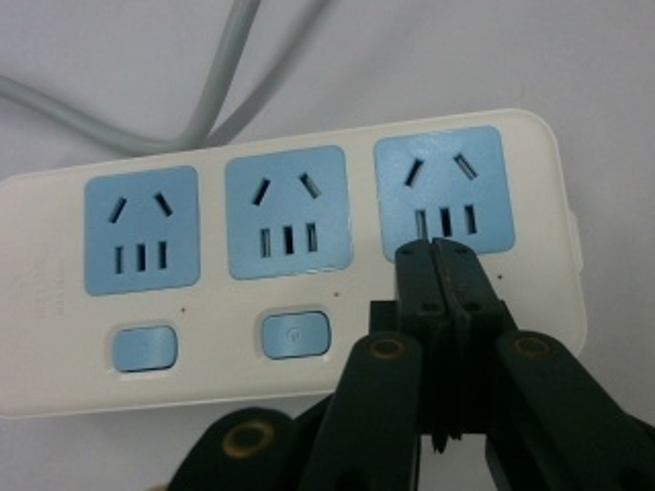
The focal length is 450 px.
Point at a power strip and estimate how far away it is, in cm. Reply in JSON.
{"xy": [189, 269], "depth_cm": 12.0}
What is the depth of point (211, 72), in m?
0.140
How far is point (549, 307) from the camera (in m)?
0.111
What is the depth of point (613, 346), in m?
0.141
